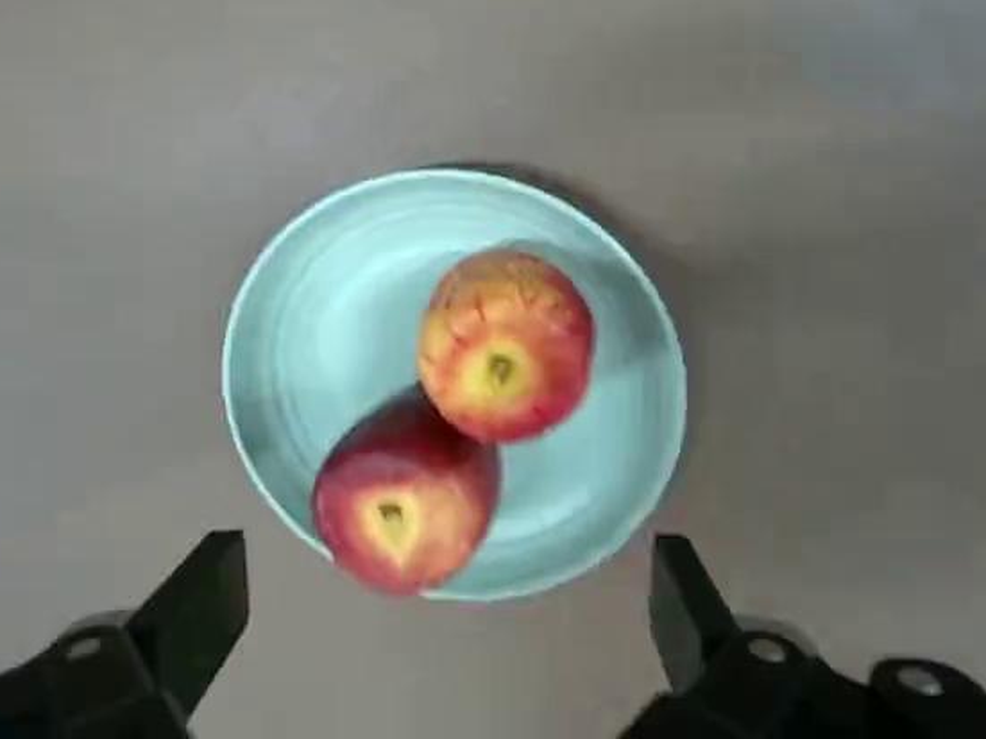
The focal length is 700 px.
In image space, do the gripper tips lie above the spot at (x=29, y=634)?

yes

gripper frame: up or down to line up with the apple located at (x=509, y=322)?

up

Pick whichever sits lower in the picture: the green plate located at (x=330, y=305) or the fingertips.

the fingertips

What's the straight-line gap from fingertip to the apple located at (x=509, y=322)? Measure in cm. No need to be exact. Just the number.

10

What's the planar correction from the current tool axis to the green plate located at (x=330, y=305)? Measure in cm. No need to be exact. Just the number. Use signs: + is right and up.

-7, 4

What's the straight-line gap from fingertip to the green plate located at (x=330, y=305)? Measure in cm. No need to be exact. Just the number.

18

